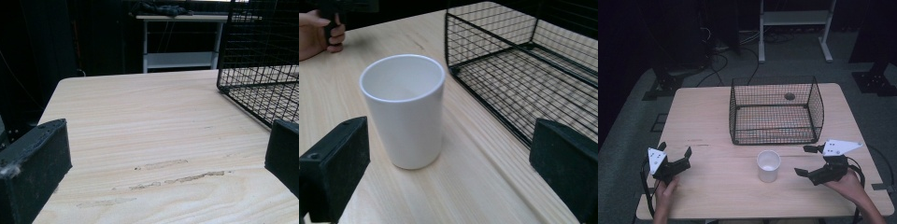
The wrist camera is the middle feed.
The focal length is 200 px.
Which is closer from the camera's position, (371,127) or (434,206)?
(434,206)

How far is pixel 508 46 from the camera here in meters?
0.438

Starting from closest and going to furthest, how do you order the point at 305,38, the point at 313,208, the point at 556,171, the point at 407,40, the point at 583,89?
the point at 313,208, the point at 556,171, the point at 583,89, the point at 305,38, the point at 407,40

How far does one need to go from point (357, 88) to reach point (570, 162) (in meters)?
0.321

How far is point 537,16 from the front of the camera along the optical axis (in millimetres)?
398

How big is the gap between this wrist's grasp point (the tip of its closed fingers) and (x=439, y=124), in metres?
0.086

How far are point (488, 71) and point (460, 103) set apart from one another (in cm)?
10.2

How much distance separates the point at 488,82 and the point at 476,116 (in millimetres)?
83

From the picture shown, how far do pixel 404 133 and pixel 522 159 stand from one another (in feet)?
0.465

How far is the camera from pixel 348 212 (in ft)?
0.606

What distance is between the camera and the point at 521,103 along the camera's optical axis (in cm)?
30.7

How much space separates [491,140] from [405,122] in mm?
129

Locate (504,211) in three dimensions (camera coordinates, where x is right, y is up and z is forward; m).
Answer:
(0.052, -0.093, 0.194)

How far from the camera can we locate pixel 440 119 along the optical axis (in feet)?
0.639

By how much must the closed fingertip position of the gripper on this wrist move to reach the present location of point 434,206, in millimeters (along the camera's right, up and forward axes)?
(-11, -84, 81)

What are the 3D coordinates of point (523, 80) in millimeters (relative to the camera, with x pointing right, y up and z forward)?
(123, 52, 347)

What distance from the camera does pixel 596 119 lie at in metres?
0.287

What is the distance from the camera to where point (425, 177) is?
0.215 metres

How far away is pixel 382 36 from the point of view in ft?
1.546

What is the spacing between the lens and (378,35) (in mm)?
477

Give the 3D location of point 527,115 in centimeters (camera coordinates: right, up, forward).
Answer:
(10.7, -0.4, 28.8)

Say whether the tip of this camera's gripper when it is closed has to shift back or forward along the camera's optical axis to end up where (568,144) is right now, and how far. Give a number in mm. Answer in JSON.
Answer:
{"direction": "back", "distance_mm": 35}

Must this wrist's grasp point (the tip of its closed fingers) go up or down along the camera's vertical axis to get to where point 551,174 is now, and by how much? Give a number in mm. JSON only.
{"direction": "down", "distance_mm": 19}

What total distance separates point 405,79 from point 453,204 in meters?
0.133

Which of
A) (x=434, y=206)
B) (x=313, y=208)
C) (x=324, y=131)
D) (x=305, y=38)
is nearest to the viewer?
(x=313, y=208)

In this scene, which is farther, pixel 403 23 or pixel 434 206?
pixel 403 23

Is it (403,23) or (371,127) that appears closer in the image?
(371,127)
